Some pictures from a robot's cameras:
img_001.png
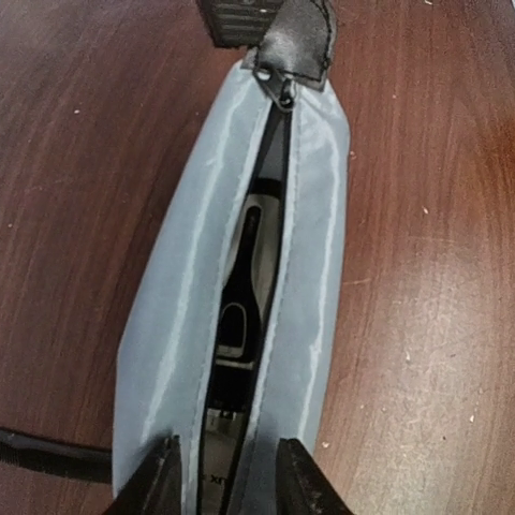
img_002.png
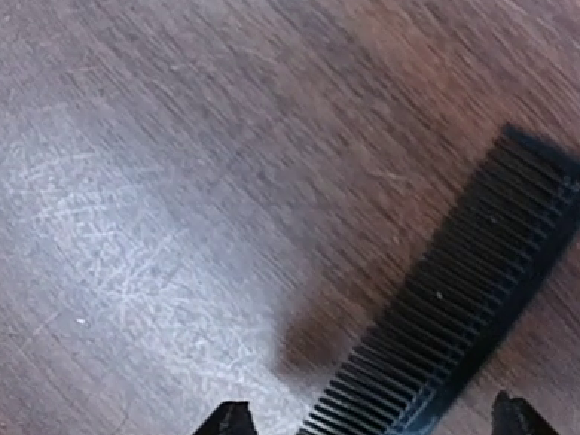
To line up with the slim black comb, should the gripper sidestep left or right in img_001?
left

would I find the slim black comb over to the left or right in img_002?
right

